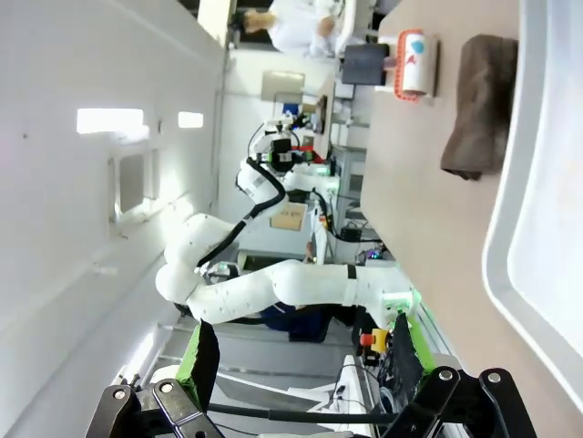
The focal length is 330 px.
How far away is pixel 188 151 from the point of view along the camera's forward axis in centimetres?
450.3

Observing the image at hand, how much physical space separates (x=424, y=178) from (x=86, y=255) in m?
2.523

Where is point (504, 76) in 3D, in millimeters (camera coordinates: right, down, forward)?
(233, -165, 285)

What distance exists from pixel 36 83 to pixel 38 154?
0.449 m

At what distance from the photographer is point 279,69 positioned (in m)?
5.828

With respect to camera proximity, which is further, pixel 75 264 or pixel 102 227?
pixel 102 227

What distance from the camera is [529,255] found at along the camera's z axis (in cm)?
25.8

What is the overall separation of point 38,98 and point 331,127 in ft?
6.388

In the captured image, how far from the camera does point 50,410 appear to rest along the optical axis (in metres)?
1.594

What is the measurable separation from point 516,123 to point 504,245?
12.1cm

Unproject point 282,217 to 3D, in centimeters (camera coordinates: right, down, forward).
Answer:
(-8.8, -8.9, 336.0)

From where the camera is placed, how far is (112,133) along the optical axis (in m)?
2.498

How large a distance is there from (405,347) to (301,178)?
225.7 cm

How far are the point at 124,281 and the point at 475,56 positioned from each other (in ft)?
10.609

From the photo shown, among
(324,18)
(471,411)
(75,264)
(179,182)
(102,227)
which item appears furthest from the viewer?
(179,182)

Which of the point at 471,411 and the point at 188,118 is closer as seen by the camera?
the point at 471,411

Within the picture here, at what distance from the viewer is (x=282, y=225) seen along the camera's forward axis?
3419 mm

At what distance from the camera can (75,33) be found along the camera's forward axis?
1.676 meters

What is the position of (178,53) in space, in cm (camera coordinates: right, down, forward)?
(-141.7, -215.7, 360.1)

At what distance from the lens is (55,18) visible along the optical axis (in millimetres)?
1420

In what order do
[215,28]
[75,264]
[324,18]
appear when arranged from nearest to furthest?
[324,18] < [75,264] < [215,28]

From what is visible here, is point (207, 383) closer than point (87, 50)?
Yes

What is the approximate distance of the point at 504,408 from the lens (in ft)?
0.236
